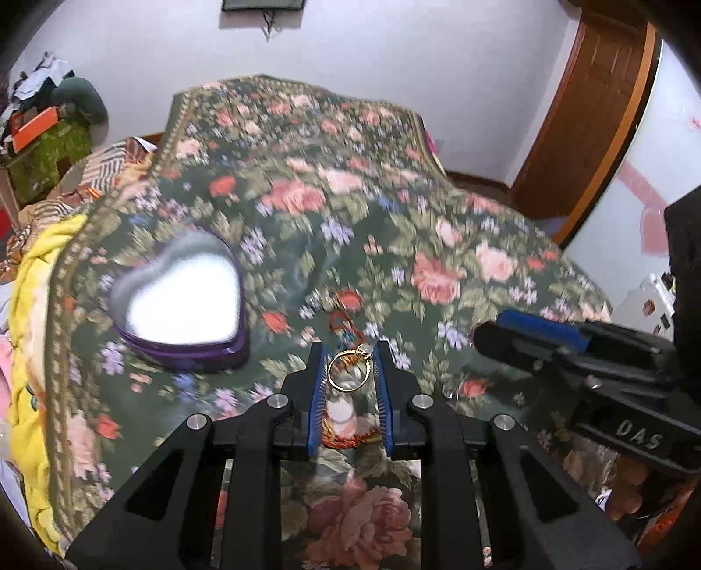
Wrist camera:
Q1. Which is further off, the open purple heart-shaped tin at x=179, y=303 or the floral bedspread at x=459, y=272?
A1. The floral bedspread

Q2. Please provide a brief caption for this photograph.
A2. Gripper with ring near heart-shaped tin

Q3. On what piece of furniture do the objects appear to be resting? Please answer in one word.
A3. Bed

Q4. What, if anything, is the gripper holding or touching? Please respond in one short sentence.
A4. The gripper is holding a gold-coloured ring between its jaw tips.

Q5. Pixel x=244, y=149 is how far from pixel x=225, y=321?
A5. Approximately 46.0 cm

